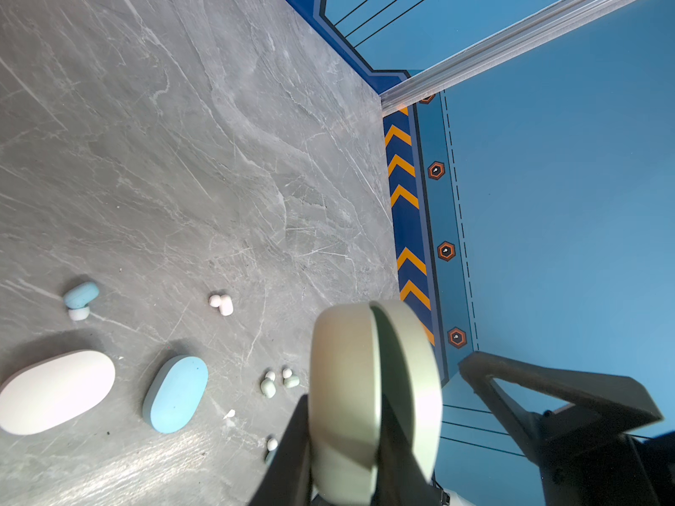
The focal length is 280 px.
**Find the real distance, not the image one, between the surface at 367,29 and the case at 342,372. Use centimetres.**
~70.0 centimetres

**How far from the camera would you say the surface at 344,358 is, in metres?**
~0.074 metres

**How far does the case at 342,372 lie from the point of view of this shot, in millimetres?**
~72 millimetres

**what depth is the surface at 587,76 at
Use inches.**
~21.8 inches

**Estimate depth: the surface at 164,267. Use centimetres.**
~28.3 centimetres

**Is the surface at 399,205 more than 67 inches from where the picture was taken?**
no

